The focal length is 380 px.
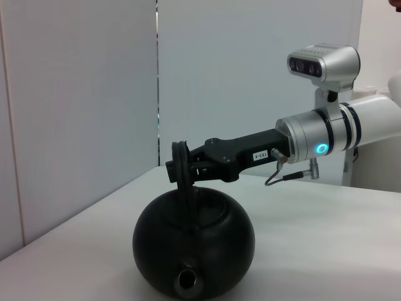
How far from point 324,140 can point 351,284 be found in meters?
0.166

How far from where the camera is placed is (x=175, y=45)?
0.821 metres

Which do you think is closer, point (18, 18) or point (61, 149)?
point (18, 18)

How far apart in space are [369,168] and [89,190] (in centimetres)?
154.1

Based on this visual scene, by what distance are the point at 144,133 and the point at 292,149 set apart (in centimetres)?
43.7

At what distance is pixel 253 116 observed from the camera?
0.801 metres

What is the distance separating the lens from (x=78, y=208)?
0.630 metres

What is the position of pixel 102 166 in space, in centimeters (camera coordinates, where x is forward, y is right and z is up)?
(67.8, -16.7, -2.6)

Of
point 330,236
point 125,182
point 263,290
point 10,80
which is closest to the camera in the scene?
point 263,290

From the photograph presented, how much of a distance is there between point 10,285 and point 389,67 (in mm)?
2175

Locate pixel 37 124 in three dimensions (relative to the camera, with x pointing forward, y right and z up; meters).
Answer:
(0.526, -0.216, 0.038)

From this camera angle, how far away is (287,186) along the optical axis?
0.755m

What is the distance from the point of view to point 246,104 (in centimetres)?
80.1

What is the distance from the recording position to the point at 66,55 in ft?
1.856

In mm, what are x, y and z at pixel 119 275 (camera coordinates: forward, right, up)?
(454, -91, -146)

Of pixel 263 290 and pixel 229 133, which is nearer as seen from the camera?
pixel 263 290

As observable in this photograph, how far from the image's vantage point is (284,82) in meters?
0.765

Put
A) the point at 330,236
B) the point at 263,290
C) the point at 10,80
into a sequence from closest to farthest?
the point at 263,290 < the point at 10,80 < the point at 330,236

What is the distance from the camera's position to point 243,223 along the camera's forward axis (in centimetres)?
40.0

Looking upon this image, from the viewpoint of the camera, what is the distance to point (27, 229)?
53.0 centimetres

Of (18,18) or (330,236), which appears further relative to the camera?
(330,236)

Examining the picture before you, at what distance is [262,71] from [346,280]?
0.455 meters

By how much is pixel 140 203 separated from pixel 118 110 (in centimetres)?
17.8
